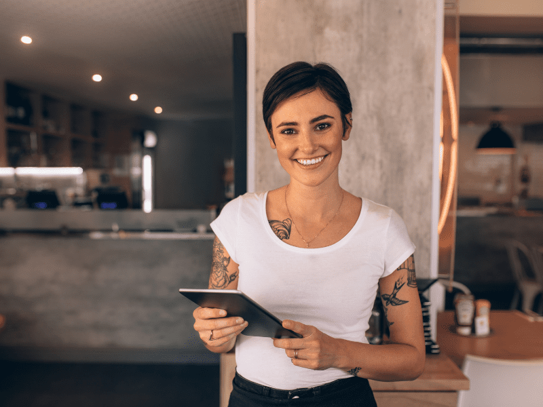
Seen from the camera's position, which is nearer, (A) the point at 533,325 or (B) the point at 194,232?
(A) the point at 533,325

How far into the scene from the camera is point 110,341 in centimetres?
338

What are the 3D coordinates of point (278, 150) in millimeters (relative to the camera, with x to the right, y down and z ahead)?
(19, -142, 975)

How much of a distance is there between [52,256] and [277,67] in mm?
2938

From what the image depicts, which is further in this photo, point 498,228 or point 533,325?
point 498,228

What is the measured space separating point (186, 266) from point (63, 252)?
1171 millimetres

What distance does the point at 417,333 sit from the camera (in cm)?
97

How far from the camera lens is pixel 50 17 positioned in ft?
10.4

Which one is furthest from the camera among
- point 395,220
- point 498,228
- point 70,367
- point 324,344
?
point 498,228

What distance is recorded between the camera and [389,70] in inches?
68.1

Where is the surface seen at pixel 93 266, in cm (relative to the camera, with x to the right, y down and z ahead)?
(-167, 59, 342)

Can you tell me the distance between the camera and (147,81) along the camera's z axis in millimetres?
4430

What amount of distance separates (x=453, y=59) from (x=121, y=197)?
3.57 meters

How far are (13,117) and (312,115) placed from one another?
15.9 ft

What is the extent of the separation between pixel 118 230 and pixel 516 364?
356 centimetres

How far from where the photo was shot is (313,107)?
3.05ft

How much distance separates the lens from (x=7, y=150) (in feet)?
14.4

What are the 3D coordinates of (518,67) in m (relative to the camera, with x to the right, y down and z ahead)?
(3.08, -1.70, 4.55)

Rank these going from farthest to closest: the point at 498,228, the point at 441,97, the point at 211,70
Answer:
the point at 498,228
the point at 211,70
the point at 441,97

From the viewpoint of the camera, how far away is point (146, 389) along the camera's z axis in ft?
9.64

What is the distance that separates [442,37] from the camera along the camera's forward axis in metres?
1.73

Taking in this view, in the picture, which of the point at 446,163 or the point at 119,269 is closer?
the point at 446,163

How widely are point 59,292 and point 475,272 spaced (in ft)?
18.4
